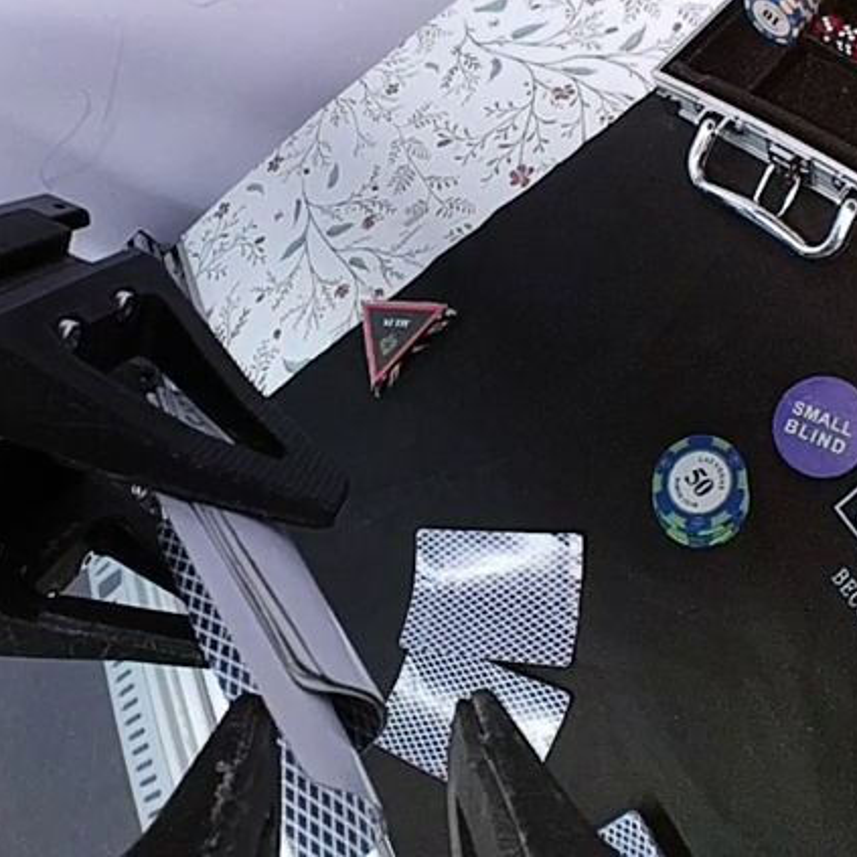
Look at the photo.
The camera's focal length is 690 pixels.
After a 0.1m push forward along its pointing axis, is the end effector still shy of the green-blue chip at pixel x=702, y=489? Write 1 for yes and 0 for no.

1

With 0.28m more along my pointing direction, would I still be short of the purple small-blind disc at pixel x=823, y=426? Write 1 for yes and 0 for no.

0

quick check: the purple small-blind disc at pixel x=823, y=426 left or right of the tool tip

right

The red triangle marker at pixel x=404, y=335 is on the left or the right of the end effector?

right

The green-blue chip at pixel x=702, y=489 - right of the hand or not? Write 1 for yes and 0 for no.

1

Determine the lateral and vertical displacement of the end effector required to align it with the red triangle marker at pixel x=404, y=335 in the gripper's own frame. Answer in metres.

0.029m right, 0.068m down

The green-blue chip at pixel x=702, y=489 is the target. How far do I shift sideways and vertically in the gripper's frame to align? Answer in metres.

0.139m right, 0.064m down

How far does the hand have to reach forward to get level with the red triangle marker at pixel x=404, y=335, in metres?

0.311m

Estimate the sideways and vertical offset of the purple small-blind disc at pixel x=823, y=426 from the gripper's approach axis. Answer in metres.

0.202m right, 0.043m down

